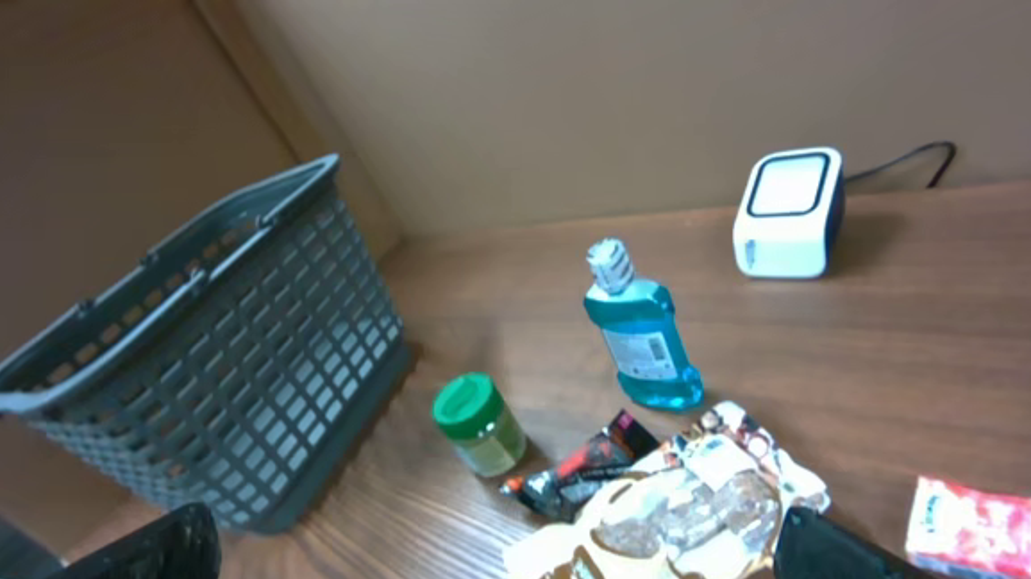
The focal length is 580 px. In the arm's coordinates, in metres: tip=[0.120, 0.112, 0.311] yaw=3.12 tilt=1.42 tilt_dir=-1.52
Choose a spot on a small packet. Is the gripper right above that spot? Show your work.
Small packet: at (553, 492)
Where the gripper would land: below the image
Offset right in the image: about -0.088 m
Offset up in the image: about 0.257 m
Image right, in the arm's axes = (cos(yaw), sin(yaw)) = (cos(3.12), sin(3.12)) = (-1.000, 0.022)
Image up, in the arm's axes = (-sin(yaw), cos(yaw)) = (-0.022, -1.000)
Move = offset right * image right + offset up * image up = -0.088 * (-1.000, 0.022) + 0.257 * (-0.022, -1.000) = (0.082, -0.259) m
Target = tip + move = (0.120, 0.112) + (0.082, -0.259) = (0.202, -0.147) m
Distance to move = sqrt(0.082^2 + (-0.259)^2) = 0.272 m
Lined up (within 0.02 m)? 0.272 >= 0.02, so no
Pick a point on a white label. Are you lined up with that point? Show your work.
White label: at (640, 354)
Where the gripper would land: below the image
Offset right in the image: about 0.016 m
Offset up in the image: about 0.344 m
Image right, in the arm's axes = (cos(yaw), sin(yaw)) = (cos(3.12), sin(3.12)) = (-1.000, 0.022)
Image up, in the arm's axes = (-sin(yaw), cos(yaw)) = (-0.022, -1.000)
Move = offset right * image right + offset up * image up = 0.016 * (-1.000, 0.022) + 0.344 * (-0.022, -1.000) = (-0.024, -0.344) m
Target = tip + move = (0.120, 0.112) + (-0.024, -0.344) = (0.096, -0.232) m
Distance to move = sqrt((-0.024)^2 + (-0.344)^2) = 0.345 m
Lined up (within 0.02 m)? 0.345 >= 0.02, so no
